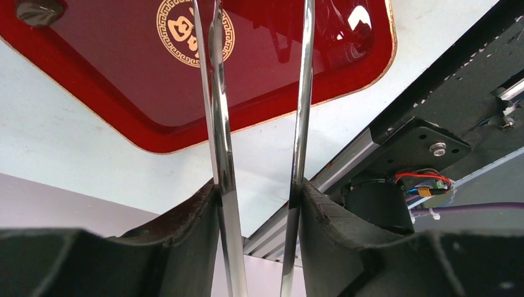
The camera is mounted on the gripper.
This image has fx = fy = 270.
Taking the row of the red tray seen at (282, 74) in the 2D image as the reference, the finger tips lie below it.
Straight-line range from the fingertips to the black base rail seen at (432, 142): 19 cm.
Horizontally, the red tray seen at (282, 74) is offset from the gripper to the right.
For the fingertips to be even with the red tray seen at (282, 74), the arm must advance 10 cm.
